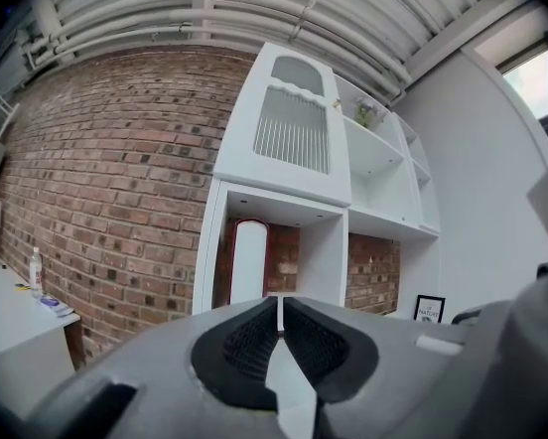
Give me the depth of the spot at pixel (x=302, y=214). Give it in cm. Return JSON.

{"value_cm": 36.4}

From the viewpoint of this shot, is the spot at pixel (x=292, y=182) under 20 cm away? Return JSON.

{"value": false}

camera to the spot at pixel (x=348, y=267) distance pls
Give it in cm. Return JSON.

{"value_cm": 65.5}

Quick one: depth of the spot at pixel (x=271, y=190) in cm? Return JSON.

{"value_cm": 28.7}

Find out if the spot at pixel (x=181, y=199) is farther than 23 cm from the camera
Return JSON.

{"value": true}

